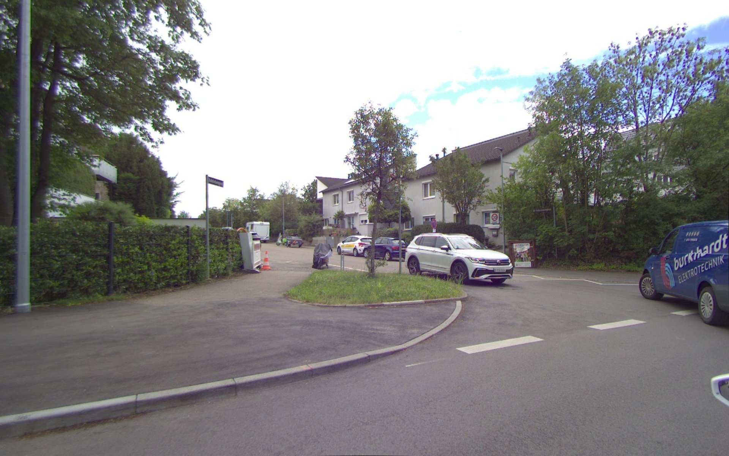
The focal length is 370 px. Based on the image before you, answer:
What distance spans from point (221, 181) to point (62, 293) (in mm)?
5538

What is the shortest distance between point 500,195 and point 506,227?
1738 millimetres

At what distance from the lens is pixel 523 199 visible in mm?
21211

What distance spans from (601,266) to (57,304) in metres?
19.8

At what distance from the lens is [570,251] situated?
716 inches

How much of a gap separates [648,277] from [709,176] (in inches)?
556

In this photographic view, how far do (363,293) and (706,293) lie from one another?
6.35m

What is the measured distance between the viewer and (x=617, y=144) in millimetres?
17086

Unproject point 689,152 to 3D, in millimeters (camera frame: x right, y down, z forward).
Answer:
(14932, -3484, 17332)

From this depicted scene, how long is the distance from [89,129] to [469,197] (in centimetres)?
1957

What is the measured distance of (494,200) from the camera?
69.7ft

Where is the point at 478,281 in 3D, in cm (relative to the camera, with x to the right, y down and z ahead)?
(373, 162, 1255)

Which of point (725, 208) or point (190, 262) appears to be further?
point (725, 208)

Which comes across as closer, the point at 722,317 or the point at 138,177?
the point at 722,317

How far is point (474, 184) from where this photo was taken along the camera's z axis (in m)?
24.4

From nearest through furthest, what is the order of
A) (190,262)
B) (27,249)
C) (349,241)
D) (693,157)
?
(27,249) < (190,262) < (693,157) < (349,241)

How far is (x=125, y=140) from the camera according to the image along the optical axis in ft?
114

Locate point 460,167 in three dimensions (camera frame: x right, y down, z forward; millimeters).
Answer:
(5936, -3886, 23888)

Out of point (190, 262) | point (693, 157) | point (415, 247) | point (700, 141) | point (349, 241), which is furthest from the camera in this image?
point (349, 241)

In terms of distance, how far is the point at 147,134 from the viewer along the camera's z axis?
1183cm

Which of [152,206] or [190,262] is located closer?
[190,262]

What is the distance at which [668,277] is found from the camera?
8.59m

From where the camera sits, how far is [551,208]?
19088 millimetres
